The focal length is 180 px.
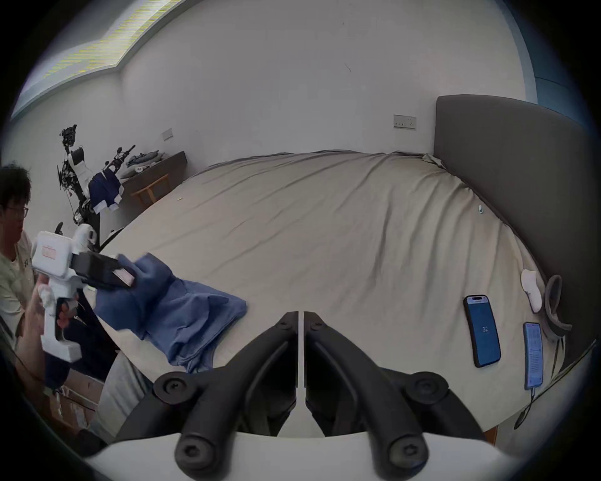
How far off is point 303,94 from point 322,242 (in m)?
1.192

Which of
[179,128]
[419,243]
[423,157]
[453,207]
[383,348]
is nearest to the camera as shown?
[383,348]

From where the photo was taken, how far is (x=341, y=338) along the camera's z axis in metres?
0.075

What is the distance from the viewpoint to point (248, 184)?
845 millimetres

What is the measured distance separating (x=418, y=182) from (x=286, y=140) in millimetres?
1020

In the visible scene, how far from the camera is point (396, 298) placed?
292 mm

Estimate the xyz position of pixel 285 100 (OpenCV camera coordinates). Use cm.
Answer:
(-10.7, -103.2, 104.9)

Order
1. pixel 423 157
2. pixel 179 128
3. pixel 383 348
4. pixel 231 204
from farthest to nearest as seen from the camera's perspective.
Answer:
pixel 179 128, pixel 423 157, pixel 231 204, pixel 383 348

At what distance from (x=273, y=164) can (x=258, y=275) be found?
913 mm

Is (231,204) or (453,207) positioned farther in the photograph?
(231,204)

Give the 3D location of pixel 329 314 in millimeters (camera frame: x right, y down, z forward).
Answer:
(51, 129, 292)

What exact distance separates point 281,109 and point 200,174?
85.8cm

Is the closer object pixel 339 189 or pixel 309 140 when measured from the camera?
pixel 339 189

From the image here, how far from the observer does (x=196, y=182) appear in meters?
1.122

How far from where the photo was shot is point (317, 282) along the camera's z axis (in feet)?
1.147

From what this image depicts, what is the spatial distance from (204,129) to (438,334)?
1951 mm

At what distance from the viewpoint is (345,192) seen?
2.118ft

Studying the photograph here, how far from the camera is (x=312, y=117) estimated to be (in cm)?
110.3

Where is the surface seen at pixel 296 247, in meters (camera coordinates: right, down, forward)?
(-0.010, 0.016, 0.441)

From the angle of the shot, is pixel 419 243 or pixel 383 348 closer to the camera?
pixel 383 348

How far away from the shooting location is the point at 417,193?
1.935 feet

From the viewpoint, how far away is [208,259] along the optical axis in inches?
17.46

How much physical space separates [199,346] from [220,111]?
5.419 ft
